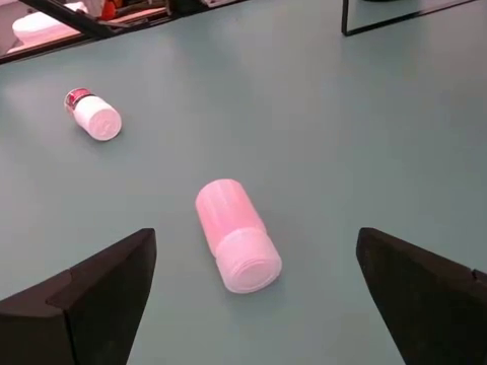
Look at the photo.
What's the distance between the gripper's fingertips and the pale pink bottle @ (235, 235)?
6.3cm.
